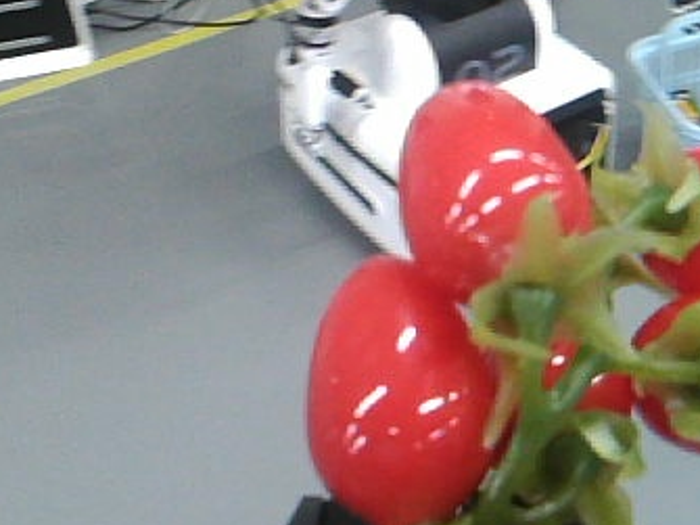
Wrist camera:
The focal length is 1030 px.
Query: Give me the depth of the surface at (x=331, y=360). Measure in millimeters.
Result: 113
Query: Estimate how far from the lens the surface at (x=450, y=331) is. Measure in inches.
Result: 4.3
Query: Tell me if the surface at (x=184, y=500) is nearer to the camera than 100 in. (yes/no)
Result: Yes
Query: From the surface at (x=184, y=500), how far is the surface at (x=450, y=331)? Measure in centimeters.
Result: 149.3
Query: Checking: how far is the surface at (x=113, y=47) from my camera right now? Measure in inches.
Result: 101.7
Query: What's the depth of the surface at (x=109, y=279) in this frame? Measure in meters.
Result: 1.942
